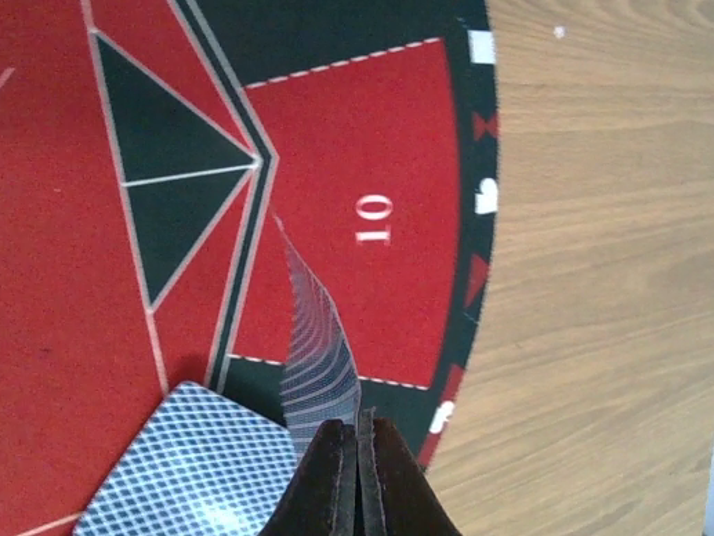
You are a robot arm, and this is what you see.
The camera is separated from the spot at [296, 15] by 6.7 inches.
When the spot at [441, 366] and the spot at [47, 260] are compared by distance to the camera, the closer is the spot at [47, 260].
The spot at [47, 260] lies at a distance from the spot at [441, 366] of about 6.0 inches.
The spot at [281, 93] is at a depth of 6.9 inches.
